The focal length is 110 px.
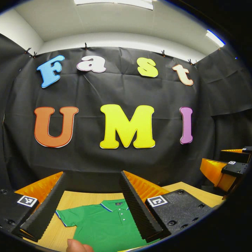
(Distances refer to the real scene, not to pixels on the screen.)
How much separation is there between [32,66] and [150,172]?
56.00 inches

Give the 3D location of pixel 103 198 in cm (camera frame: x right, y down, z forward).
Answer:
(-9.5, 45.8, 49.9)

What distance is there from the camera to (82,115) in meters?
0.65

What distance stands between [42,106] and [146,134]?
715 mm

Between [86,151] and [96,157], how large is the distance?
0.07 meters

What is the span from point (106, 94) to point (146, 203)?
0.73m

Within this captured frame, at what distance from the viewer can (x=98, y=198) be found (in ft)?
1.60

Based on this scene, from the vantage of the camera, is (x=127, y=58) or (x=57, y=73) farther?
(x=127, y=58)

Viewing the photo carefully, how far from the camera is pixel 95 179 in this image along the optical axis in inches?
22.25

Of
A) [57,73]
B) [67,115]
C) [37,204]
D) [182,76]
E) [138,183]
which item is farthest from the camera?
[182,76]

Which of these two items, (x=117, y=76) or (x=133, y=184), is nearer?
(x=133, y=184)

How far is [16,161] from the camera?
43.6 centimetres

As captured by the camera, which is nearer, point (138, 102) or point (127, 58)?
point (138, 102)

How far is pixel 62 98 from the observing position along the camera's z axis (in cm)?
65.5

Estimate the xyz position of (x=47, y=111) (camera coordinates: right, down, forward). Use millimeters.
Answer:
(-510, -112, 599)

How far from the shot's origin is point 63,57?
73.4cm

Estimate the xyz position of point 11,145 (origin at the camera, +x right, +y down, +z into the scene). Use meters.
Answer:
(-0.734, 0.151, 0.431)

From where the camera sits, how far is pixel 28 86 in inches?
22.74

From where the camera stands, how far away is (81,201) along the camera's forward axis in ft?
1.39

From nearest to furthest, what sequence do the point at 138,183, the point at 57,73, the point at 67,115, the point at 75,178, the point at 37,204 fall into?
the point at 37,204 < the point at 138,183 < the point at 75,178 < the point at 67,115 < the point at 57,73

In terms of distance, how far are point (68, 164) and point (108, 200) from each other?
0.33m

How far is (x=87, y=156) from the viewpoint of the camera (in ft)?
1.91

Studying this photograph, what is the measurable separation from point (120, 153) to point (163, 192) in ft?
1.78
